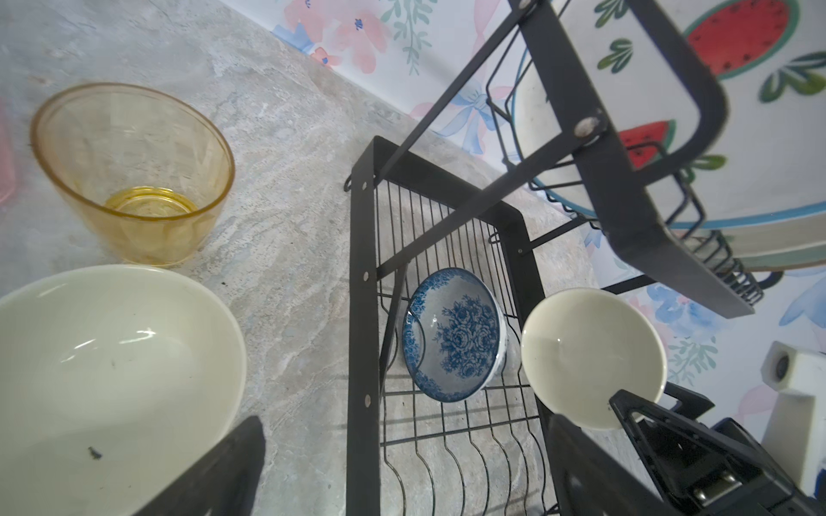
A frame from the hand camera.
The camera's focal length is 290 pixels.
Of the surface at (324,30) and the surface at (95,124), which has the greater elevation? the surface at (95,124)
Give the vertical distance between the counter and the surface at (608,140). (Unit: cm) 24.7 cm
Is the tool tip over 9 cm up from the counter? yes
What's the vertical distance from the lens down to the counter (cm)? 26.8 cm
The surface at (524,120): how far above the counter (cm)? 20.5 cm
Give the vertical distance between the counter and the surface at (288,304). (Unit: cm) 0.0 cm
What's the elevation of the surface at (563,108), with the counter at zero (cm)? 23.6 cm
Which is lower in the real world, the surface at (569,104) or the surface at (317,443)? the surface at (317,443)
